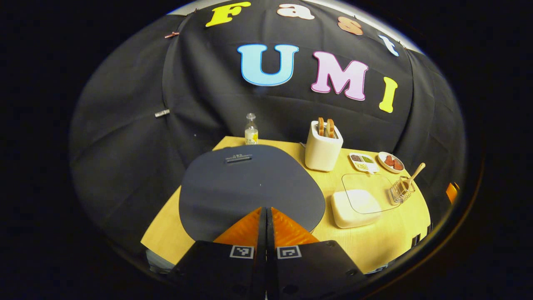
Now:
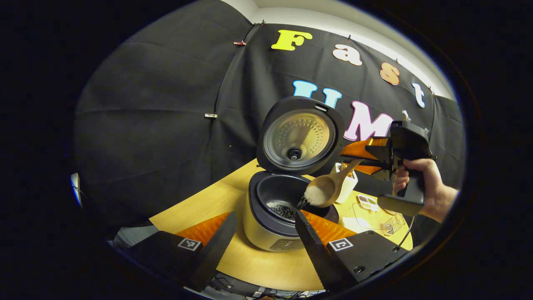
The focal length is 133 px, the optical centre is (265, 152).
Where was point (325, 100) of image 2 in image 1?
[280, 56]
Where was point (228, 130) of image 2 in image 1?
[186, 120]
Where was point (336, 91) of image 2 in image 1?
[291, 46]
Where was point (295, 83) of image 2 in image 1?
[240, 49]
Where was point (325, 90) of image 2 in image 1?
[277, 47]
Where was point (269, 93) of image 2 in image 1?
[214, 67]
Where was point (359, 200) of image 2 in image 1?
[352, 161]
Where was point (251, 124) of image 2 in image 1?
[207, 105]
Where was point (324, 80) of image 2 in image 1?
[274, 38]
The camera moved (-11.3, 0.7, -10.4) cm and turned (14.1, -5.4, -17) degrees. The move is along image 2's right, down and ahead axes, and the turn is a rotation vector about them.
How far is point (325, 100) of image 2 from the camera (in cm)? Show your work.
In image 1: (280, 56)
Lens distortion: too large to triangulate
Estimated depth ≈ 74.1 cm
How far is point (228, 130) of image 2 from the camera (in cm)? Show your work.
In image 1: (186, 120)
Lens distortion: too large to triangulate
Estimated depth ≈ 91.8 cm
